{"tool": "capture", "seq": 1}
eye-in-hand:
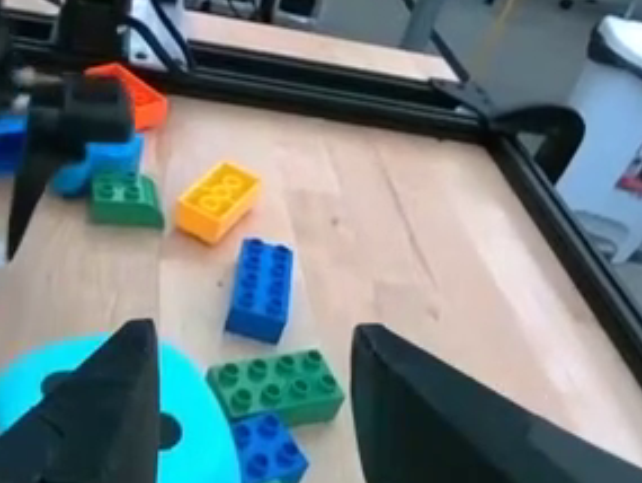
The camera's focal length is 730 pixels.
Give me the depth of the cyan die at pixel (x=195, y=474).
24 centimetres

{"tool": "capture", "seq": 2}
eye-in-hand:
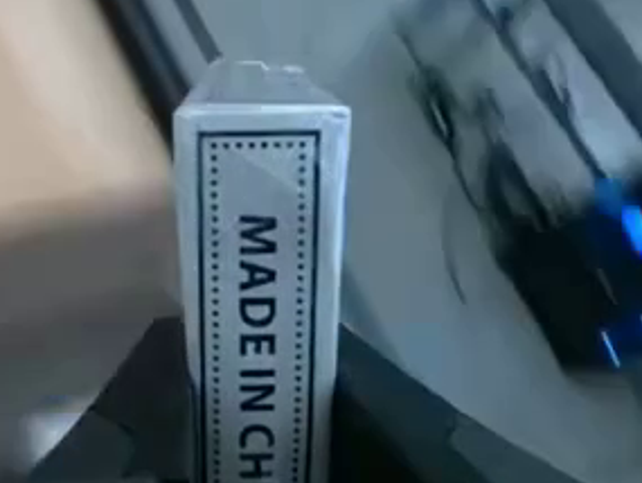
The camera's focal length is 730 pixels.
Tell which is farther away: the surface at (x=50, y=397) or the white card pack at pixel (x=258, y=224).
the surface at (x=50, y=397)

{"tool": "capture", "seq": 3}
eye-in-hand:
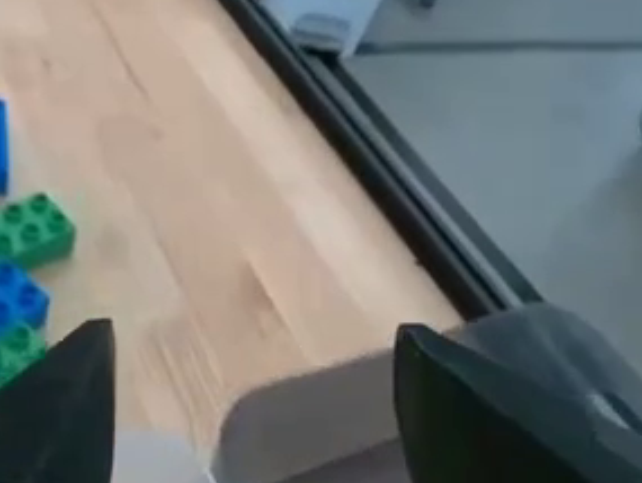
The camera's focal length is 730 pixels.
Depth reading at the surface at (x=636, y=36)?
335 centimetres

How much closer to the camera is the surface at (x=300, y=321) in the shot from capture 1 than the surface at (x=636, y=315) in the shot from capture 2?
186 centimetres

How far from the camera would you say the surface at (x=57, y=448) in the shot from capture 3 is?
7 centimetres

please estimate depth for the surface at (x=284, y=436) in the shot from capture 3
30 centimetres

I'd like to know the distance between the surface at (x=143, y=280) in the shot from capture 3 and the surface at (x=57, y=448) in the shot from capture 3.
32 centimetres

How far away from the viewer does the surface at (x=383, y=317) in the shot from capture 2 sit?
188 centimetres

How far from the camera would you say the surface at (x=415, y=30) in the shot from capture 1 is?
266 centimetres

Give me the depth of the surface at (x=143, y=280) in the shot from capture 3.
38 centimetres

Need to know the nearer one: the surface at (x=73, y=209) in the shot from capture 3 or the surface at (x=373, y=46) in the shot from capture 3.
the surface at (x=73, y=209) in the shot from capture 3

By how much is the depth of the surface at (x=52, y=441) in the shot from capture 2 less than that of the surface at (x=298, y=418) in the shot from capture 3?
4 centimetres

